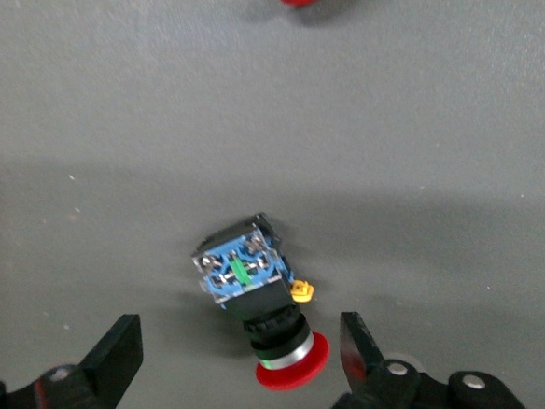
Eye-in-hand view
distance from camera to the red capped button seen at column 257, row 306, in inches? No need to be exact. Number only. 6
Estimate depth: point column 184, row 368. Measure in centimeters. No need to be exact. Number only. 20
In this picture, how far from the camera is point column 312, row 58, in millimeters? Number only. 159
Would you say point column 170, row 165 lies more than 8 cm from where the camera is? yes
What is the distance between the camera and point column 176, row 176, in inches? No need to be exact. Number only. 7
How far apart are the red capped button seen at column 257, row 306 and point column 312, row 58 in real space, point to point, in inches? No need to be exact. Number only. 4
